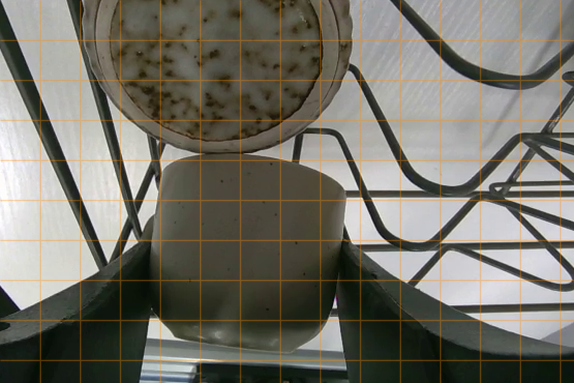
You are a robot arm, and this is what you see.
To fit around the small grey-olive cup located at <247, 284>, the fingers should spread 2.3 inches.
